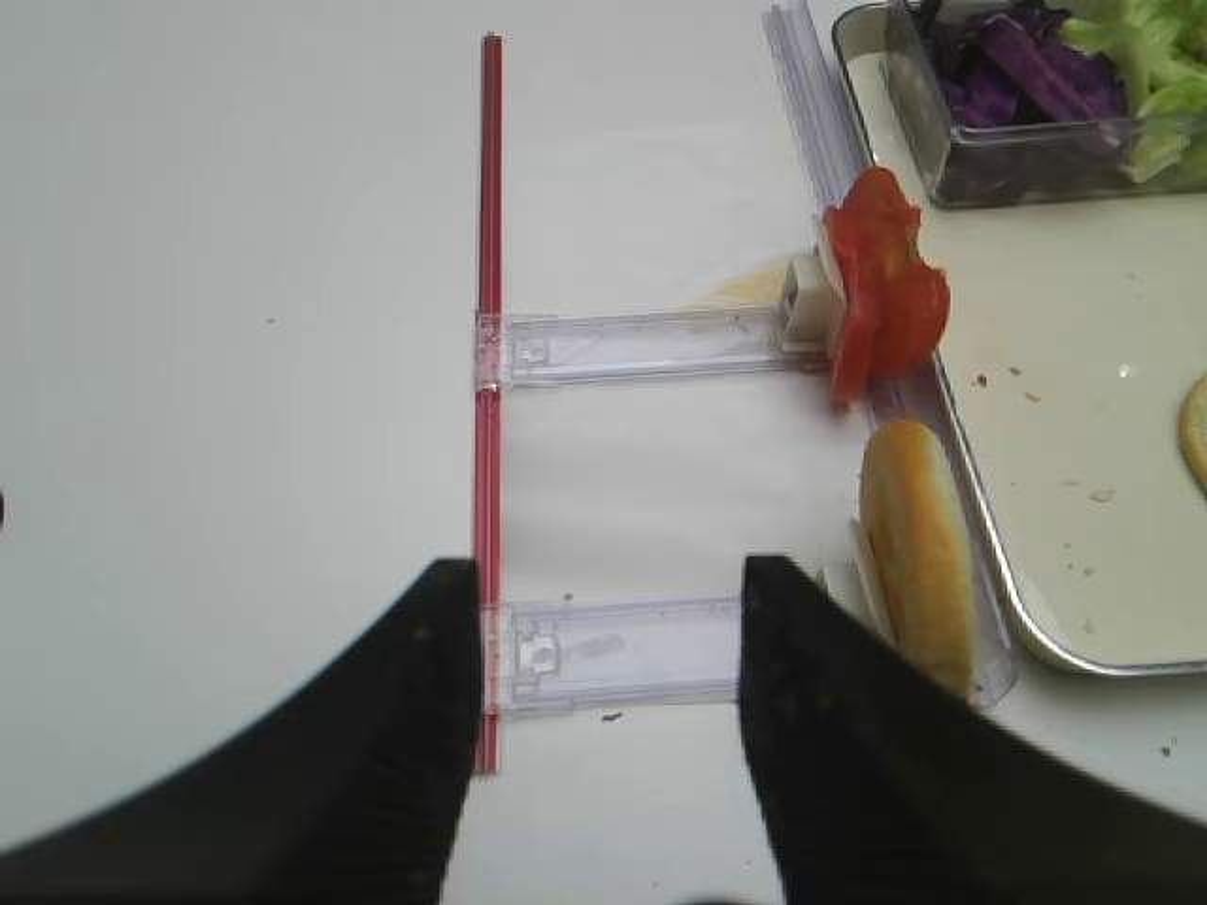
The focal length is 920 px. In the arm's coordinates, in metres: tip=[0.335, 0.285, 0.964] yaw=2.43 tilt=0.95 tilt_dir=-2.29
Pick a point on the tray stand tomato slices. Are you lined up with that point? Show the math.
Tray stand tomato slices: pixel (885, 283)
Where the gripper would land if lowered vertically: (604, 856)
Offset right in the image: about 0.112 m
Offset up in the image: about 0.197 m
Image right, in the arm's axes = (cos(yaw), sin(yaw)) = (cos(2.43), sin(2.43)) = (-0.757, 0.653)
Image up, in the arm's axes = (-sin(yaw), cos(yaw)) = (-0.653, -0.757)
Move = offset right * image right + offset up * image up = 0.112 * (-0.757, 0.653) + 0.197 * (-0.653, -0.757) = (-0.213, -0.076) m
New position = tip + move = (0.335, 0.285) + (-0.213, -0.076) = (0.122, 0.209) m
Length of the move = sqrt((-0.213)^2 + (-0.076)^2) = 0.226 m
Lined up (within 0.02 m)? 0.226 >= 0.02, so no
